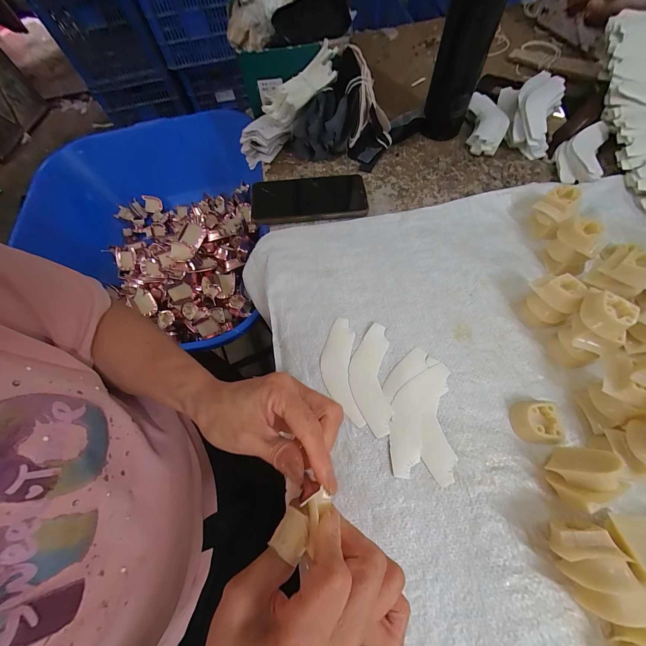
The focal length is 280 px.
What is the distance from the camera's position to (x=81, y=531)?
0.182 metres

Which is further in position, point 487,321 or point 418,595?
point 487,321

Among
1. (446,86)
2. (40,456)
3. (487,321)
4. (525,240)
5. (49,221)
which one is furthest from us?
(49,221)

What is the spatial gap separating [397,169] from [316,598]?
48.9 cm

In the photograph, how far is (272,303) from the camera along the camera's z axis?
1.118ft

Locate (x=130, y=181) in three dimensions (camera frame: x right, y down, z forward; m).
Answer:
(-0.493, -0.364, 0.726)

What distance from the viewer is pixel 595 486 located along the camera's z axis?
0.221m

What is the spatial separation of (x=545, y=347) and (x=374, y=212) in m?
0.264

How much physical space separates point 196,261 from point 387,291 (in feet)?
1.187

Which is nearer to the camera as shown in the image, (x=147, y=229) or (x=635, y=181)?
(x=635, y=181)

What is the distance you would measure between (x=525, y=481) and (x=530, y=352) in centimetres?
12.7

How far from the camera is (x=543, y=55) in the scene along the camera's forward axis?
1.771 ft

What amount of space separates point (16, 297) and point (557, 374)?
470 millimetres

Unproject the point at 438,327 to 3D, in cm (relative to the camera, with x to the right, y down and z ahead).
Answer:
(13.0, 0.5, 32.0)

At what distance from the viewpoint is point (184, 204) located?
2.481 ft

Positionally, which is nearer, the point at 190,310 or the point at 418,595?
the point at 418,595

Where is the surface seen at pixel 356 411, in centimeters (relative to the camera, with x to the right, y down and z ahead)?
(3.3, 8.9, 28.3)

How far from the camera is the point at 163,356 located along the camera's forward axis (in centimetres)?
25.1

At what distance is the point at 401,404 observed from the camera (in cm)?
28.4

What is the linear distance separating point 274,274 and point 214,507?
27.9 cm

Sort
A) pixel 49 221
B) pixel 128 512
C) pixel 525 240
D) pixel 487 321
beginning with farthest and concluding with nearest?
pixel 49 221
pixel 525 240
pixel 487 321
pixel 128 512

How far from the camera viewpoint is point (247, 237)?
1.933 ft

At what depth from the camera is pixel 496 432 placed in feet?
0.887
